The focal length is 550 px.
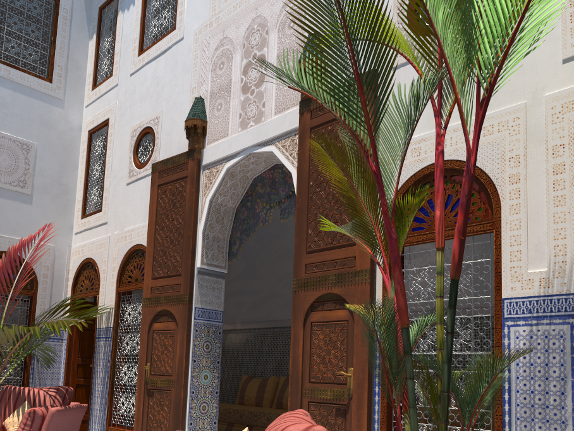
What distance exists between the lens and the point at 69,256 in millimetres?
5835

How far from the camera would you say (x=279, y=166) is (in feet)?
13.7

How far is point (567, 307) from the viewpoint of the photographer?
226cm

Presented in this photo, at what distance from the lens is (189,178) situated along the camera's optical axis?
14.3ft

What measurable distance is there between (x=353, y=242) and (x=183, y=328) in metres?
1.63

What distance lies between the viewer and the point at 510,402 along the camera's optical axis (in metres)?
2.31

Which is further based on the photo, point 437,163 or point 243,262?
point 243,262

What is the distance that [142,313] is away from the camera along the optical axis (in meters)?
4.39

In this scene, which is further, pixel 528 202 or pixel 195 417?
pixel 195 417

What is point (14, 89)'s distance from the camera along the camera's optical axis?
5.82m

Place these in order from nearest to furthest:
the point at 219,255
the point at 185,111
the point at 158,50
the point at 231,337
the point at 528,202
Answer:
the point at 528,202, the point at 219,255, the point at 185,111, the point at 158,50, the point at 231,337

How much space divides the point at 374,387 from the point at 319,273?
73 centimetres

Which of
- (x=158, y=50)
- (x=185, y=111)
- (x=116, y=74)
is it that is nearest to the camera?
(x=185, y=111)

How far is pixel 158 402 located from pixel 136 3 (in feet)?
12.8

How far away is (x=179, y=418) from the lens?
12.5 feet

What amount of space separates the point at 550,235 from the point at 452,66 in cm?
93

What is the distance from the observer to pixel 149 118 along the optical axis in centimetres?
518

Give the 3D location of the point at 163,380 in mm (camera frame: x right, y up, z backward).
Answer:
(-940, -1241, -4051)

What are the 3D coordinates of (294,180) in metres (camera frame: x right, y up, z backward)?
(0.05, 0.22, -3.62)

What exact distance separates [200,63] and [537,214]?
313cm

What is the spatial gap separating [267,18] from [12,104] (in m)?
3.05

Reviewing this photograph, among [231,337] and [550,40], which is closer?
[550,40]

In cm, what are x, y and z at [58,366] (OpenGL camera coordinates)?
(-235, -154, -549)
